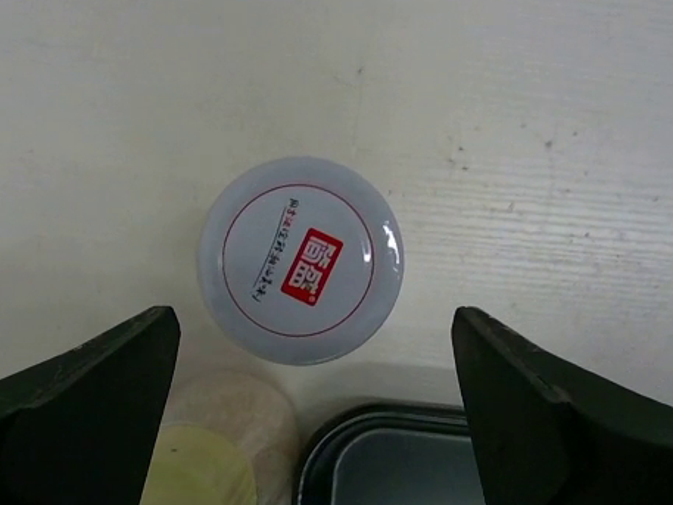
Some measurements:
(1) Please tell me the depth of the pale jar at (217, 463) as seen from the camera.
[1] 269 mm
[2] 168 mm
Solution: [2]
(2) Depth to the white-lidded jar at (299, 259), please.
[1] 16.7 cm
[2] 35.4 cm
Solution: [1]
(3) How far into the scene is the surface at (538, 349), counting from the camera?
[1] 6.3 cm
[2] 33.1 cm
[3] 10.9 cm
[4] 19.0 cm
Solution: [3]
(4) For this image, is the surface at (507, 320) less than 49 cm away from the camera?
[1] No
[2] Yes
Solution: [2]
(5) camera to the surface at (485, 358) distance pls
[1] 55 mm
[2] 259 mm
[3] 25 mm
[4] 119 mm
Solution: [4]
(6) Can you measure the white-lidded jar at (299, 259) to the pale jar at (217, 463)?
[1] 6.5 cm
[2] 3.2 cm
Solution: [1]
